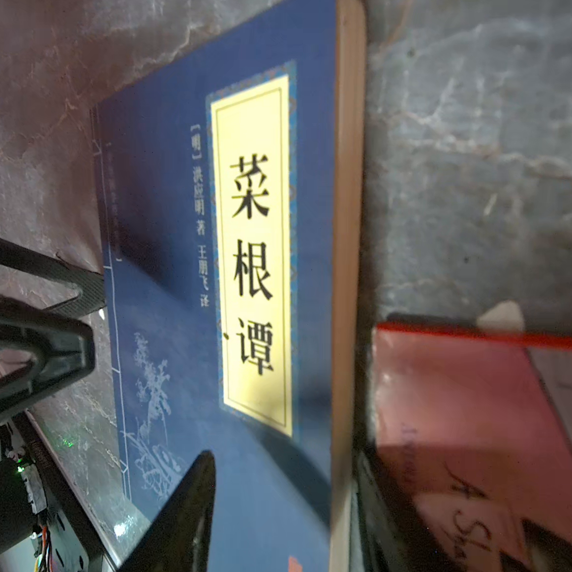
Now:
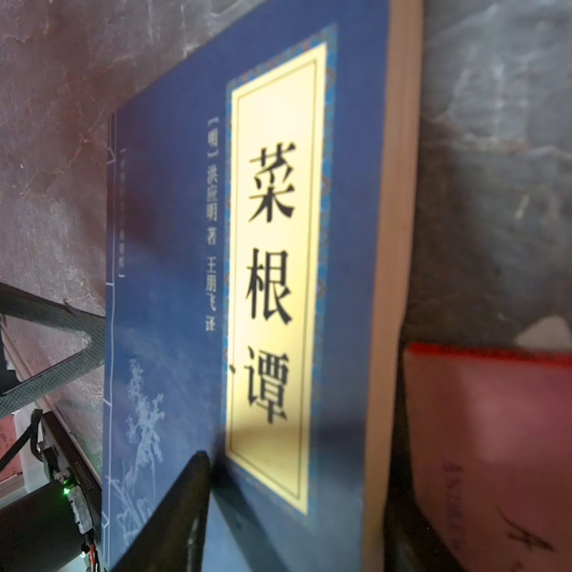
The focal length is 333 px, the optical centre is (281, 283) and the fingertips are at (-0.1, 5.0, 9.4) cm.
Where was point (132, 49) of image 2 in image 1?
[132, 20]
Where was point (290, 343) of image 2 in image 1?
[273, 314]
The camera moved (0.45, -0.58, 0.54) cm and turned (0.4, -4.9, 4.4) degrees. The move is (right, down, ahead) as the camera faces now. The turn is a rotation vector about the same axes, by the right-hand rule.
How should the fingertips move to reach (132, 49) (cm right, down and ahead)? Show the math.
Same point in image 1: (132, 20)
Lens distortion: small, but non-square pixels can throw off triangulation
Estimated depth ≈ 14.0 cm
Right of the camera ≈ -6.3 cm
Down from the camera ≈ -9.2 cm
From the fingertips = (right, down, depth) − fingertips = (-6.3, -9.2, 14.0) − (-0.1, 5.0, 9.4) = (-6.2, -14.2, 4.6) cm
Would the fingertips close on that exact spot? no
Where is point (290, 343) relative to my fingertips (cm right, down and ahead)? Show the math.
Same point in image 1: (273, 314)
Lens distortion: small, but non-square pixels can throw off triangulation
Estimated depth ≈ 7.6 cm
Right of the camera = (x − centre x) × depth / focal length = (290 − 281) × 7.6 / 333 = 0.2 cm
Down from the camera = (y − centre y) × depth / focal length = (343 − 283) × 7.6 / 333 = 1.4 cm
From the fingertips = (right, down, depth) − fingertips = (0.2, 1.4, 7.6) − (-0.1, 5.0, 9.4) = (0.3, -3.6, -1.8) cm
Would the fingertips close on that exact spot? no
